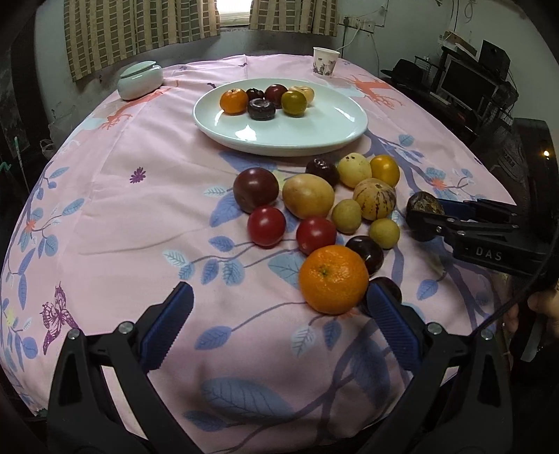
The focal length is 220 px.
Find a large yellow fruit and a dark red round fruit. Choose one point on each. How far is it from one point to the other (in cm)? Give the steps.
Large yellow fruit: pixel (375, 196), depth ≈ 17.2 cm
Dark red round fruit: pixel (255, 186), depth ≈ 17.1 cm
Gap across the image ≈ 10.3 cm
Depth gap = 17.2 - 17.1 = 0.1 cm
Total distance = sqrt(gap across the image^2 + depth gap^2) = sqrt(10.3^2 + 0.1^2) = 10.3 cm
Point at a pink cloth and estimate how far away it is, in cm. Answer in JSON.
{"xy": [132, 210], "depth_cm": 18.8}
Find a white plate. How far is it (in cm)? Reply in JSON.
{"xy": [334, 120], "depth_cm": 30.4}
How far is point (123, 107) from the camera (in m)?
0.376
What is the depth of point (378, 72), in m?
1.091
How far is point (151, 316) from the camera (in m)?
0.073
